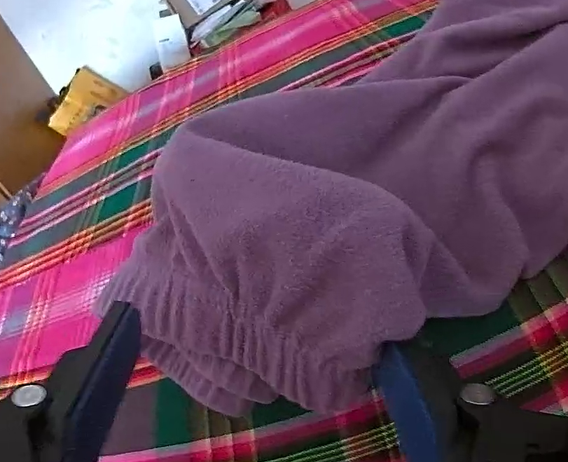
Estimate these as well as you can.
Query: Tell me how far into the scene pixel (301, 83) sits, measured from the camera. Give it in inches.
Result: 14.1 in, roughly.
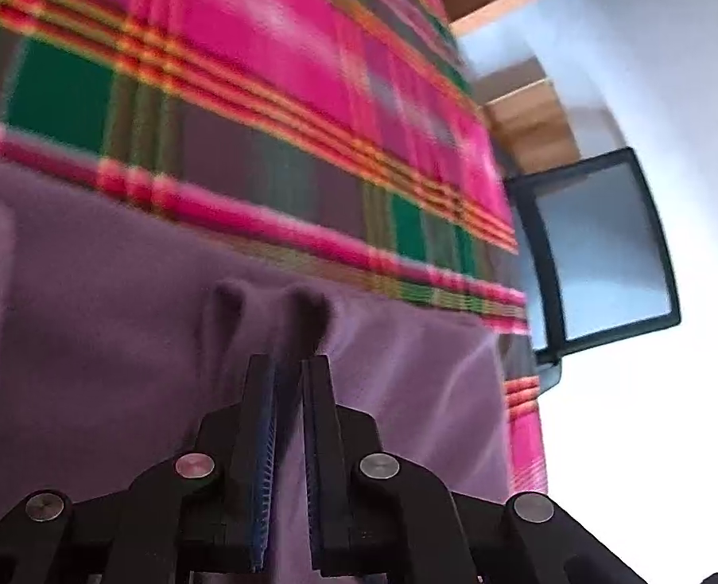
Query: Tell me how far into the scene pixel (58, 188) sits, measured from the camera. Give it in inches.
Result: 4.0 in, roughly.
